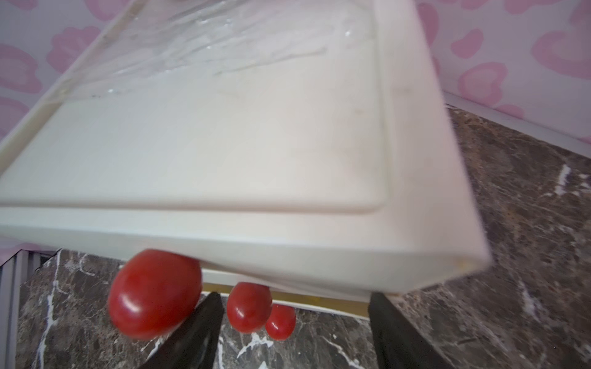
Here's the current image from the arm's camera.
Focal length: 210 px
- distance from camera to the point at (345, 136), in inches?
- ~2.5 inches
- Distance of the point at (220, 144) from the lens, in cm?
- ~7.6 centimetres
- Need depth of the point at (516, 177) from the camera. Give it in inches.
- ~9.4 inches
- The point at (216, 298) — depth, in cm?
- ~8.2 centimetres
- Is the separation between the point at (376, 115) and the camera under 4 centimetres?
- nope
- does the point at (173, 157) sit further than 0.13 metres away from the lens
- nope
